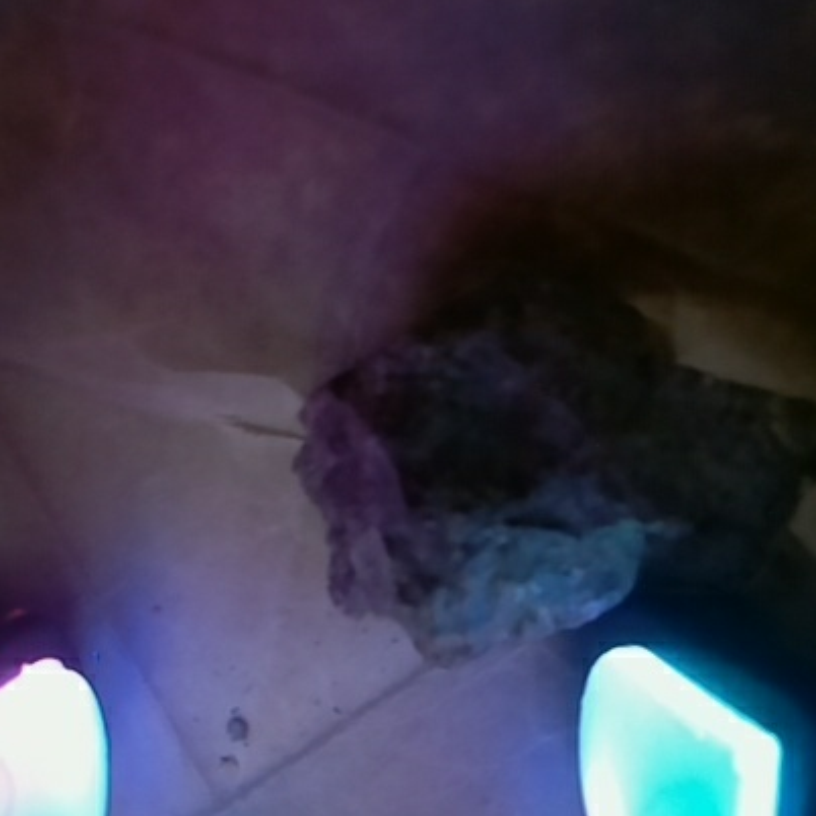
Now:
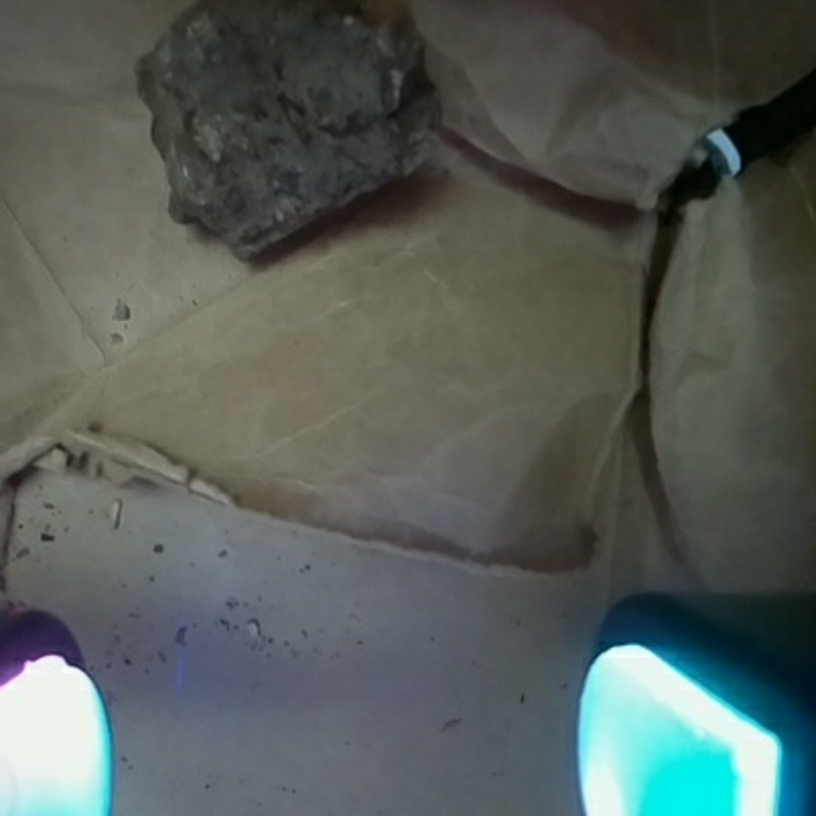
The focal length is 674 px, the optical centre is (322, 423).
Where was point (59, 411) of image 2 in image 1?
out of view
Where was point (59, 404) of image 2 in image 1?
out of view
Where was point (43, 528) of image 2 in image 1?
out of view
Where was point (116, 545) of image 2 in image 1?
out of view
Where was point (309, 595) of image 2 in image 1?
out of view
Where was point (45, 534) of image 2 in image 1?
out of view
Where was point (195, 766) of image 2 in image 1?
out of view
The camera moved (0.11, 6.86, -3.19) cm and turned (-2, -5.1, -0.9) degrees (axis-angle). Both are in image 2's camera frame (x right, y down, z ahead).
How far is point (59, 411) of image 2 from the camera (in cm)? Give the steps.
Same point in image 1: out of view, so can't triangulate
Depth by eye ≈ 9.2 cm
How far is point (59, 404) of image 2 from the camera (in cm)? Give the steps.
Same point in image 1: out of view, so can't triangulate
Depth by eye ≈ 9.3 cm
